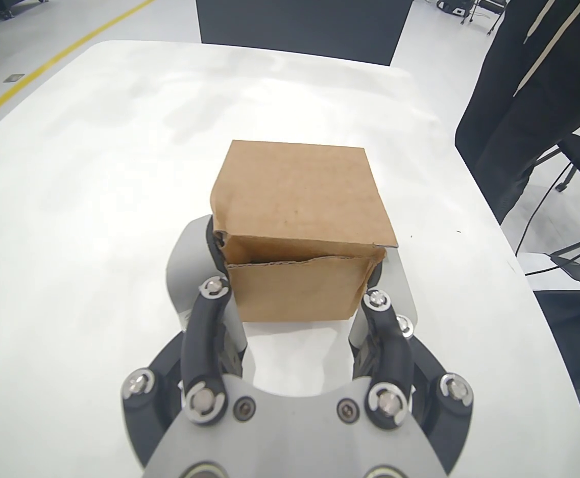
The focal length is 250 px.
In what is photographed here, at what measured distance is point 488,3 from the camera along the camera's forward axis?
398.5 centimetres

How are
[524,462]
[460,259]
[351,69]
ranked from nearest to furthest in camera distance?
[524,462], [460,259], [351,69]

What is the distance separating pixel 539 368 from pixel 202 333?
233 mm

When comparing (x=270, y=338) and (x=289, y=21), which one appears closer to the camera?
(x=270, y=338)

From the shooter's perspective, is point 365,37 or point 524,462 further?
point 365,37

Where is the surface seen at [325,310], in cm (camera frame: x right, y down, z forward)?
(2.0, 4.1, 13.9)

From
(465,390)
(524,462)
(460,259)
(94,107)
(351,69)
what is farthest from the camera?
(351,69)

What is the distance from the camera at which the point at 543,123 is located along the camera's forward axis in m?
0.512

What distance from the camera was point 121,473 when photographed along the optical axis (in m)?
0.117

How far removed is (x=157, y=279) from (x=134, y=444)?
5.41 inches

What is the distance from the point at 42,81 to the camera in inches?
61.86

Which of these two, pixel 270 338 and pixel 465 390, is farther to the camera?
pixel 270 338

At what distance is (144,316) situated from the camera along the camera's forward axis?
165 millimetres

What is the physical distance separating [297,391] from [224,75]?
425mm

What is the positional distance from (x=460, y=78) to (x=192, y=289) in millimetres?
3307

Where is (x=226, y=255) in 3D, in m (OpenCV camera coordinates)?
(-0.026, 0.007, 0.100)

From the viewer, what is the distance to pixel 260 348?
0.519ft

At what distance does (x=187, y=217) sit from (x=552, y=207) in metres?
2.073

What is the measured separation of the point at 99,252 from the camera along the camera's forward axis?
0.190 m

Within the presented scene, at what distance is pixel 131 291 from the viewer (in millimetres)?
174

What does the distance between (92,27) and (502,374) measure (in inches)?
143.17

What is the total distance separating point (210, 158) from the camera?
26.2 centimetres

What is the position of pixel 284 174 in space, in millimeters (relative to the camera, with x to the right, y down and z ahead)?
(-3, -32, 122)
